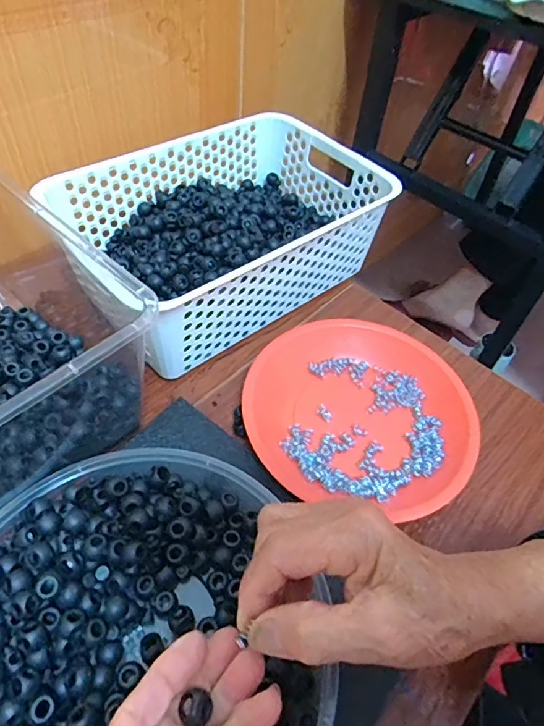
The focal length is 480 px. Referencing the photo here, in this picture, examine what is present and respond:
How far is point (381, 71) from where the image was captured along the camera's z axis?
69.3 cm

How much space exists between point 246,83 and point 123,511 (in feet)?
1.82

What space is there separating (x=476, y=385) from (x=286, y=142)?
0.35 metres

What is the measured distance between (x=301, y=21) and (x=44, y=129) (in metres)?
0.38

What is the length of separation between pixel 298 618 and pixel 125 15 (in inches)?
21.22

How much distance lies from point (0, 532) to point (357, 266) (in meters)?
0.41

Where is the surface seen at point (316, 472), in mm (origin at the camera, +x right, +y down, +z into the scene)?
(36, 87, 392)

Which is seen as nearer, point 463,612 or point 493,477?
point 463,612

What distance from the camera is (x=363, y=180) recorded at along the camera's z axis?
1.675 feet

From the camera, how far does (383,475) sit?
39.7 centimetres

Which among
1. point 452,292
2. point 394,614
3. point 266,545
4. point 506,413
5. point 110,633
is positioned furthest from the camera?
point 452,292

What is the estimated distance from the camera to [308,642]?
8.49 inches

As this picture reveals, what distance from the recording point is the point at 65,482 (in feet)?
1.12

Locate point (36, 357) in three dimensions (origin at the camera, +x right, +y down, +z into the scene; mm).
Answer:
(-200, -5, 413)

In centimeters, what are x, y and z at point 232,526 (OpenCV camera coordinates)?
(-2.8, 11.6, 35.1)

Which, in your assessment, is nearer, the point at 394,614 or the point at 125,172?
the point at 394,614

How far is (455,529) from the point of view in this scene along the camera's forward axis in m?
0.39

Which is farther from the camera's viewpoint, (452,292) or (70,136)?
(452,292)

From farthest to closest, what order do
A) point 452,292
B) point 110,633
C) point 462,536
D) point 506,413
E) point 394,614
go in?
point 452,292
point 506,413
point 462,536
point 110,633
point 394,614

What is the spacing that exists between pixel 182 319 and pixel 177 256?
0.341ft

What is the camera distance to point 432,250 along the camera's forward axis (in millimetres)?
1228

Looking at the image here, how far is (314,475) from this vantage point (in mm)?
390

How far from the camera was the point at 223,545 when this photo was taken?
343 mm
